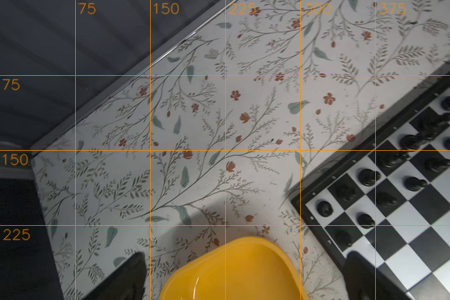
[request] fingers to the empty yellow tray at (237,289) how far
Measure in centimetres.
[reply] 21.0
